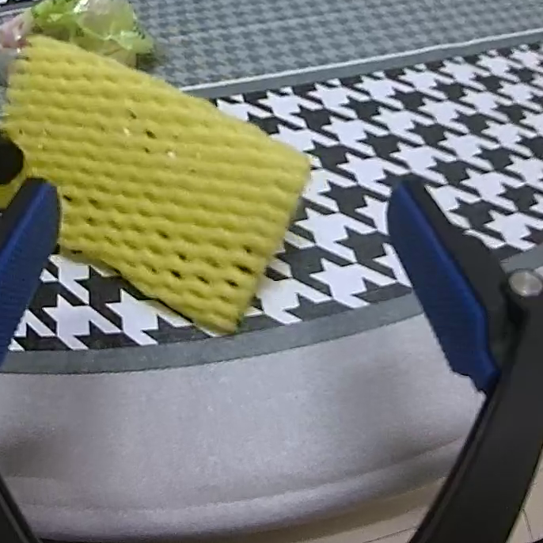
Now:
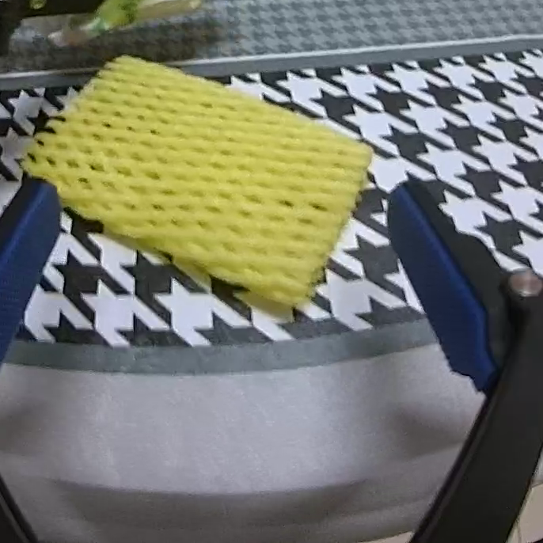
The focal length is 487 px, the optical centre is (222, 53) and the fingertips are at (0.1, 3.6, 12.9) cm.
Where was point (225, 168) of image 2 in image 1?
[160, 190]
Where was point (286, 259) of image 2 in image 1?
[224, 267]
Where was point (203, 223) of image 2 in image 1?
[145, 239]
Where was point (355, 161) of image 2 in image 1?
[284, 174]
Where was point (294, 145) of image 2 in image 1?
[221, 165]
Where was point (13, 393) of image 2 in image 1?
out of view
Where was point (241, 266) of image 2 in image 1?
[182, 275]
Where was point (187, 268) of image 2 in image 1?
[133, 280]
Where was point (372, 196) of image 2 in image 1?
[297, 205]
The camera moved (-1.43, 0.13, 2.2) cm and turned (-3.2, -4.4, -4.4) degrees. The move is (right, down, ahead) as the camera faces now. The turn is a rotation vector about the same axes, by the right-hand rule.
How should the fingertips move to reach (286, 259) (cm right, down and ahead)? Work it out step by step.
Same point in image 1: (224, 267)
Lens distortion: too large to triangulate
Estimated depth ≈ 13.2 cm
Right of the camera ≈ 1.9 cm
Down from the camera ≈ 6.0 cm
Offset = (right, down, depth) − fingertips = (1.9, 6.0, 13.2) − (0.1, 3.6, 12.9) = (1.8, 2.4, 0.3) cm
Between the fingers? no
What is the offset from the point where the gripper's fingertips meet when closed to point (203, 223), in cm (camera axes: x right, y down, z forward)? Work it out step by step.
Same point in image 1: (145, 239)
Lens distortion: too large to triangulate
Estimated depth ≈ 14.5 cm
Right of the camera ≈ -0.6 cm
Down from the camera ≈ 5.3 cm
Offset = (right, down, depth) − fingertips = (-0.6, 5.3, 14.5) − (0.1, 3.6, 12.9) = (-0.7, 1.7, 1.6) cm
Between the fingers? no
